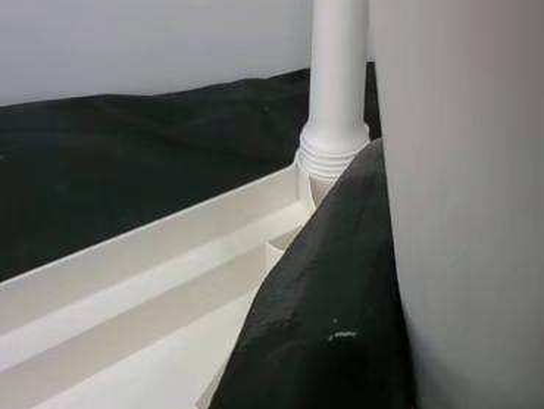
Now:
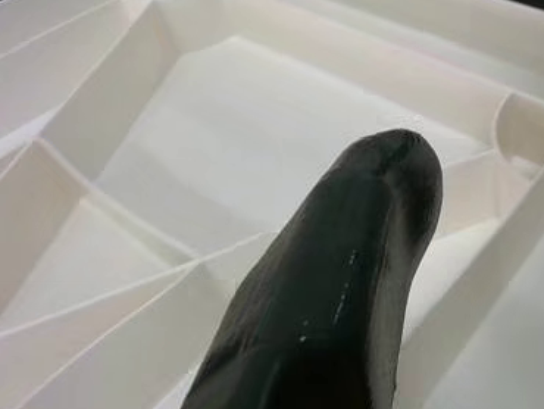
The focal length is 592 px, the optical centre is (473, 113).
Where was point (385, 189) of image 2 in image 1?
on the gripper
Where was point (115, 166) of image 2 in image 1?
out of view
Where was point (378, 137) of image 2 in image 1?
on the gripper
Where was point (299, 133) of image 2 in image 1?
out of view
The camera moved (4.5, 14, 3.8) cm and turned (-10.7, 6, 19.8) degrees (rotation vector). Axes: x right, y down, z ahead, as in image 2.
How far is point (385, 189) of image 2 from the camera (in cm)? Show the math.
In image 1: it moves with the camera, so can't triangulate
Depth by eye ≈ 7.5 cm
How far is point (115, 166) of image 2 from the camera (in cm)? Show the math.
In image 1: out of view, so can't triangulate
Depth by eye ≈ 24.3 cm
